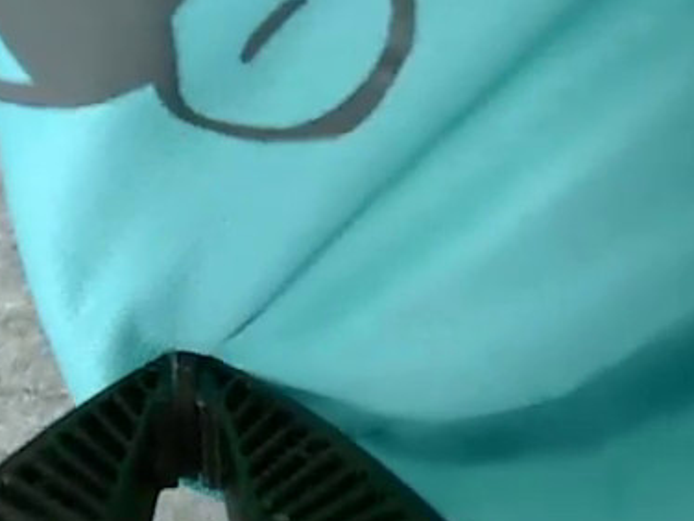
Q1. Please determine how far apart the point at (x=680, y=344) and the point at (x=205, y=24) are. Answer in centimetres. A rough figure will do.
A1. ~8 centimetres

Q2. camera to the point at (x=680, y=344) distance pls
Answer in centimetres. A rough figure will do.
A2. ~13 centimetres

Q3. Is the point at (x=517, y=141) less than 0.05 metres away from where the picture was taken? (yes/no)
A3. no

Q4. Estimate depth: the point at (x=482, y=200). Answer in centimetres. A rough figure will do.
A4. ~12 centimetres

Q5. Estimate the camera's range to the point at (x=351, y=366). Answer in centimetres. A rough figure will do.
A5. ~13 centimetres

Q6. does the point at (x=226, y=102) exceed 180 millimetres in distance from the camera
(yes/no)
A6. no

